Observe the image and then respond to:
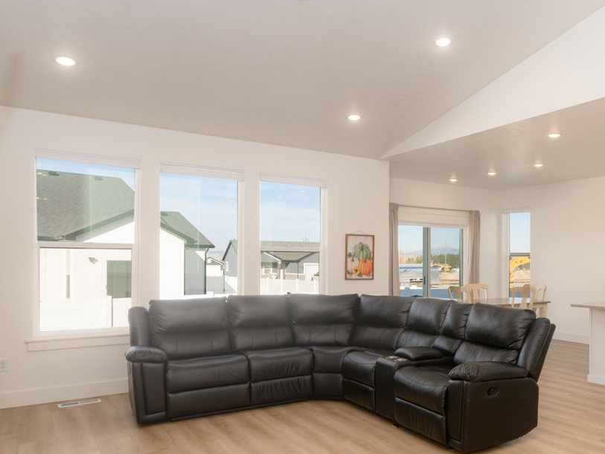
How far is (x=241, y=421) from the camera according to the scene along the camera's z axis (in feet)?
16.1

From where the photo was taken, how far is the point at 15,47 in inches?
190

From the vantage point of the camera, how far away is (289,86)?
5.28 m

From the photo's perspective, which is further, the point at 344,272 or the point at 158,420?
the point at 344,272

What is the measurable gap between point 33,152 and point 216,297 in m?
2.13

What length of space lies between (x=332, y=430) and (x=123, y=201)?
331 centimetres

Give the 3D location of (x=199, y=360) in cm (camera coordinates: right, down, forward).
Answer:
(-78, 117, 526)

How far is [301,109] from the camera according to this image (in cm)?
580

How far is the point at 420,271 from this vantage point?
939 centimetres

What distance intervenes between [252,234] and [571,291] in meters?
5.15

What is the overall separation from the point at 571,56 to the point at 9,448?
5160 mm

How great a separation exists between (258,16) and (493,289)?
23.4 ft

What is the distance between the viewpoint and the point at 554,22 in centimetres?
412

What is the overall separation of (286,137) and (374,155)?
51.1 inches

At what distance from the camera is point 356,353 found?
5238 millimetres

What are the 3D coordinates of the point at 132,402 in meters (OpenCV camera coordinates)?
(-1.33, 1.52, 5.37)

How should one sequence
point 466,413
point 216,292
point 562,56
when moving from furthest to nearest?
point 216,292 → point 562,56 → point 466,413

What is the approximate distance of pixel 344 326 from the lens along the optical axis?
6070 mm

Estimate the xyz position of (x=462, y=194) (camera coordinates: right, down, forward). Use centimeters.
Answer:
(291, -58, 941)

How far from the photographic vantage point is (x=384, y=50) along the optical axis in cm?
459

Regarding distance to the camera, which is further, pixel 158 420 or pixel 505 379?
pixel 158 420

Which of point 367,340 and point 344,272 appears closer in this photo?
point 367,340

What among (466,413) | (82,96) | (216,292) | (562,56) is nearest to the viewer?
(466,413)
